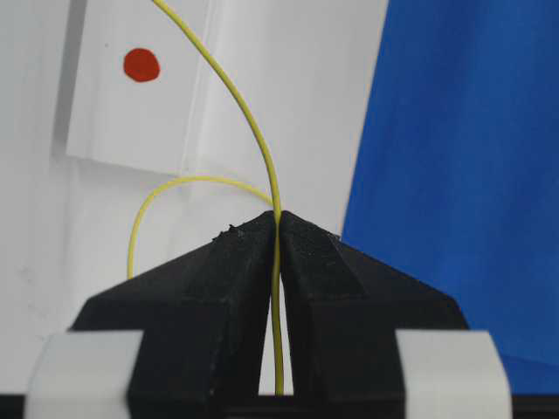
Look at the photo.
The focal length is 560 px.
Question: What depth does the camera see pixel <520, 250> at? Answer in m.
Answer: 0.305 m

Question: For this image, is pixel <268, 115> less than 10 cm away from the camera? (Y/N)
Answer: N

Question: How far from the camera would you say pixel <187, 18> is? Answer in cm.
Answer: 25.4 cm

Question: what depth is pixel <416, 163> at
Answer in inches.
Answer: 11.6 in

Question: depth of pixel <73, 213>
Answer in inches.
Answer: 11.1 in

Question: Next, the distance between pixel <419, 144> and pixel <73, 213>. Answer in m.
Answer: 0.183 m

